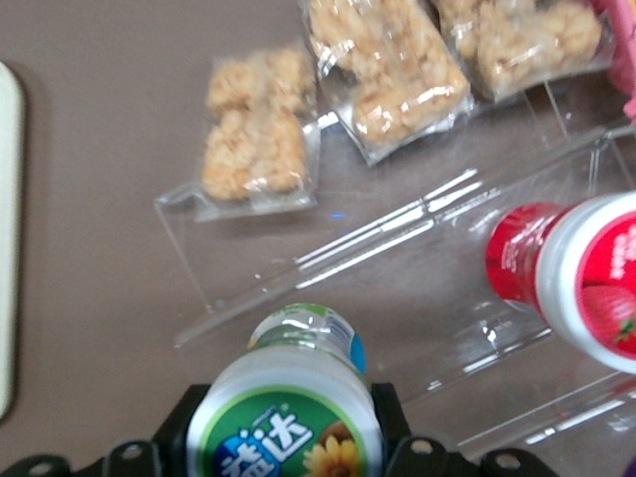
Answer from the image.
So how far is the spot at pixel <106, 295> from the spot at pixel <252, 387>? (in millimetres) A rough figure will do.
239 mm
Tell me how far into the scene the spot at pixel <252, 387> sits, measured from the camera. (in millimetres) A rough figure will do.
123 mm
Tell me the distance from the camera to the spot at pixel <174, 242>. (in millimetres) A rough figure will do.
319 mm
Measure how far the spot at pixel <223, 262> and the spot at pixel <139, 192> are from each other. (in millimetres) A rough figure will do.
76 mm
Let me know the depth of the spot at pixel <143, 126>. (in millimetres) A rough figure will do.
319 mm
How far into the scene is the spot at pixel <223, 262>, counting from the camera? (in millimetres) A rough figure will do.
317 mm
